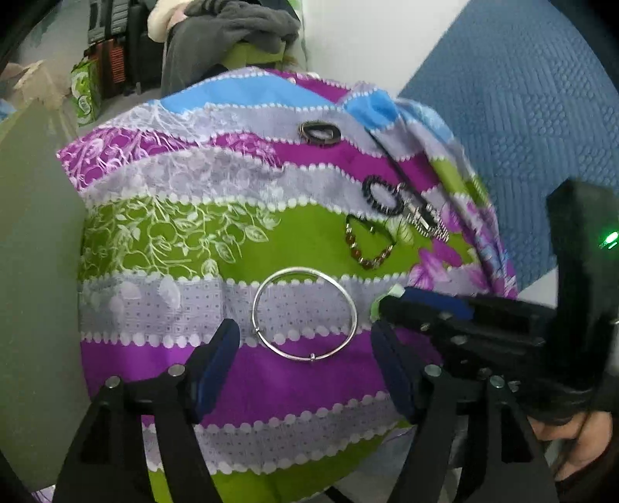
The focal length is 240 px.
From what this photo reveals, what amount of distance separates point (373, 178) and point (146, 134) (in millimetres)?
241

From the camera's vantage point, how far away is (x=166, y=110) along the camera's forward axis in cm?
19.6

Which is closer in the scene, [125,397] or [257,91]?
[125,397]

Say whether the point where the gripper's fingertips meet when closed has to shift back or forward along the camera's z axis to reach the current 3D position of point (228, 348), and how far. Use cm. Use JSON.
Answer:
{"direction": "back", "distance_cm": 3.3}

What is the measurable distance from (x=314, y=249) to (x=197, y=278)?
0.08 metres

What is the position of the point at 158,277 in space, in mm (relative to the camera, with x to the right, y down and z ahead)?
(-87, 10, 122)

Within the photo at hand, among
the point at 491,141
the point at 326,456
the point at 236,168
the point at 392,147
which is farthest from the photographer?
the point at 392,147

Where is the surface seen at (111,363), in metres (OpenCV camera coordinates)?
(-0.108, 0.058, 0.091)

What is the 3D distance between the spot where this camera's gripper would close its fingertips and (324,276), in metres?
0.04

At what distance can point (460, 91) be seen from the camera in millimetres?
218

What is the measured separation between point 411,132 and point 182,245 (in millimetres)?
297

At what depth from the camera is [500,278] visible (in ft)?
0.68

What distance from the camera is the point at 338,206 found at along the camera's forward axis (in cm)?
20.4

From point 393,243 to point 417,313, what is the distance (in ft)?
0.31

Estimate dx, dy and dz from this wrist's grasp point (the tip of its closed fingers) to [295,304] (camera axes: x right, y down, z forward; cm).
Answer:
(-0.5, -0.7, 1.5)

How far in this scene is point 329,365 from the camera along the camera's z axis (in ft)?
0.42

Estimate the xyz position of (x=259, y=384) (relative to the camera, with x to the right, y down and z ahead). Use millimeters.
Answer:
(-25, 68, 115)

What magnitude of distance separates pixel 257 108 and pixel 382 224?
0.635 feet

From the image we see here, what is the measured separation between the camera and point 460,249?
23.4 cm

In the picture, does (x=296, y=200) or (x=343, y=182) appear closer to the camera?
(x=296, y=200)

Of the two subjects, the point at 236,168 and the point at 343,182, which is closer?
the point at 236,168

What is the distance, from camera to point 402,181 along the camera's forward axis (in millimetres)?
263

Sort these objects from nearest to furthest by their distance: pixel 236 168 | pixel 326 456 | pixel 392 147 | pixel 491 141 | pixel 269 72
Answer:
pixel 326 456
pixel 236 168
pixel 491 141
pixel 269 72
pixel 392 147

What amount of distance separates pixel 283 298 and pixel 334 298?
0.03 metres

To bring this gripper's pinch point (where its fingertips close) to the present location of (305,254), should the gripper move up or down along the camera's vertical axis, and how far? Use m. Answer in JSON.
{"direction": "up", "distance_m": 0.039}

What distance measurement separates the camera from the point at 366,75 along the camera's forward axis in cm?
43.6

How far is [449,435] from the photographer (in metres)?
0.04
